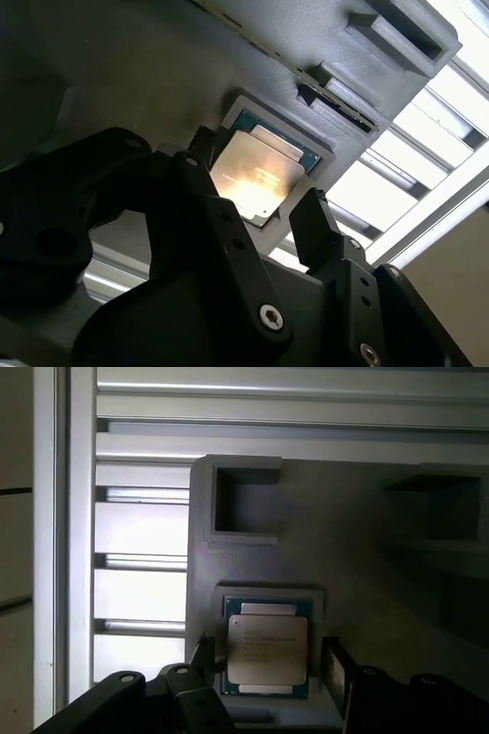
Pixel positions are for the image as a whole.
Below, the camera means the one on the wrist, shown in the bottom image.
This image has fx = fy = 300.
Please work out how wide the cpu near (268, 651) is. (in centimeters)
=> 4.3
